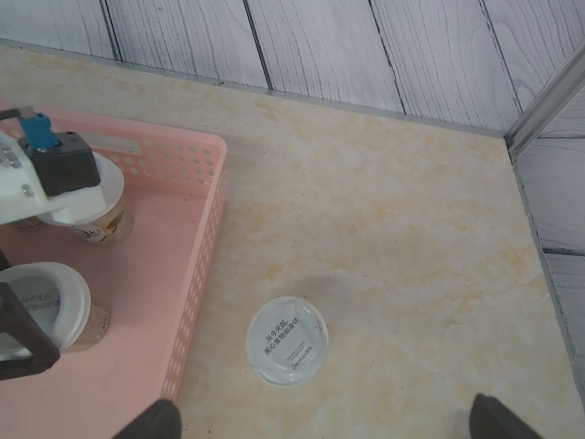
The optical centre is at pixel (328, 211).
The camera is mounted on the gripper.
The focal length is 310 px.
1. What translation vector, in millimeters, points from the camera to the yogurt? Axes: x forward, y left, z up.
221, 211, -51
2. in camera coordinates (x forward, y left, z up), what is the position of the lone cup? use millimeters.
258, 34, -96
